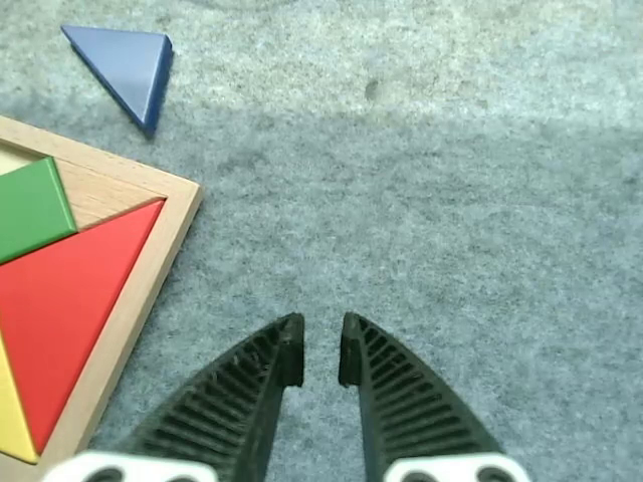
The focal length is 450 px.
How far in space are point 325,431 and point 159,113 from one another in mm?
146

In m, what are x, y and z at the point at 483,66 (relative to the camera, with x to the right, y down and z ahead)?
(0.069, -0.081, 0.210)

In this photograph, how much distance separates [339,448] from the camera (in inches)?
6.23

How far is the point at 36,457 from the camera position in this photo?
14.7 centimetres

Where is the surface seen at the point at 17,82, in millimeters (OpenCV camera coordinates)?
(-139, -70, 198)

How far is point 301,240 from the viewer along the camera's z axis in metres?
0.181

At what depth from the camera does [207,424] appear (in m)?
0.086

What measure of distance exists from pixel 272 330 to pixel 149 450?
0.149ft

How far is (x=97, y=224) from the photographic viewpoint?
6.72 inches

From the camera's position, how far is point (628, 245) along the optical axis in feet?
0.607

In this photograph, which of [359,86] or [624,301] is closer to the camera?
[624,301]

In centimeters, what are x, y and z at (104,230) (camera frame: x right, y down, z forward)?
(-8.5, -0.4, 16.9)

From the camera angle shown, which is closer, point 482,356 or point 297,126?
point 482,356

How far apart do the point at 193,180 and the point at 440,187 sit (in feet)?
0.337

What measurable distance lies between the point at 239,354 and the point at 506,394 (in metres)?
0.108

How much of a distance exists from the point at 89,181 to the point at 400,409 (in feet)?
0.483

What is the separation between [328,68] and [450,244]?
0.097 m

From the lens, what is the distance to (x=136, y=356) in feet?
0.543

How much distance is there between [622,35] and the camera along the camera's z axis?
0.716ft

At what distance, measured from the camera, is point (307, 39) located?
21.0cm
